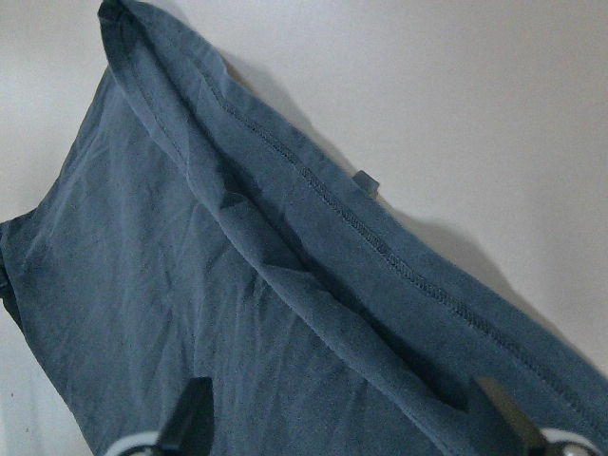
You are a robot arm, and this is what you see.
Prompt: Depth estimate for the point at 508,199, please.
Response: ~22.0 centimetres

Prompt: Depth estimate for the point at 150,124, please.
Response: ~37.7 centimetres

Prompt: Depth estimate for the point at 286,369, please.
Response: ~27.8 centimetres

Prompt: Depth estimate for the point at 341,229, please.
Response: ~26.5 centimetres

